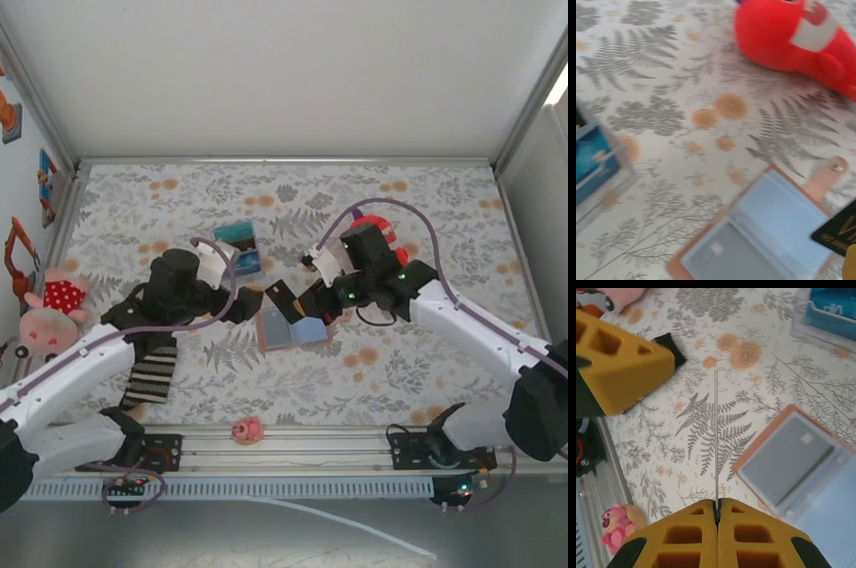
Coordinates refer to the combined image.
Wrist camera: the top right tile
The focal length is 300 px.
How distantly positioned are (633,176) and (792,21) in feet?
0.798

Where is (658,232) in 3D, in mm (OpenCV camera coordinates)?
(-53, 86, 266)

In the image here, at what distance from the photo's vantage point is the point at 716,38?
435mm

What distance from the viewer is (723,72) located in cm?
39.9

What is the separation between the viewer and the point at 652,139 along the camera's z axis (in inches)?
12.55

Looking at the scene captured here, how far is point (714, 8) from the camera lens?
0.475m

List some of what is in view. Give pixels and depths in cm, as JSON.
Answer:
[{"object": "red plush", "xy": [797, 35], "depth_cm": 34.3}]

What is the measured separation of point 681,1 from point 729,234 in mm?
368

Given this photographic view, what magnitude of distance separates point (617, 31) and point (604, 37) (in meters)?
0.022

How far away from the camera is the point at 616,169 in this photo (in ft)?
0.913

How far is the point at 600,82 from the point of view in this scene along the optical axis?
34.6cm

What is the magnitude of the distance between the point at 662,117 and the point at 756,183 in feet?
0.425

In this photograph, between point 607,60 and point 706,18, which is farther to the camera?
point 706,18

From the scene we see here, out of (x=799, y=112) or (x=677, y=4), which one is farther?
(x=677, y=4)

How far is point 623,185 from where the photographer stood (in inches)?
10.92

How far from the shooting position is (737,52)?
1.400ft

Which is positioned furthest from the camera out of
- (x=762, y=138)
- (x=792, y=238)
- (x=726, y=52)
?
(x=726, y=52)

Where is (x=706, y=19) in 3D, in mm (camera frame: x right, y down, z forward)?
(-15, -183, 455)
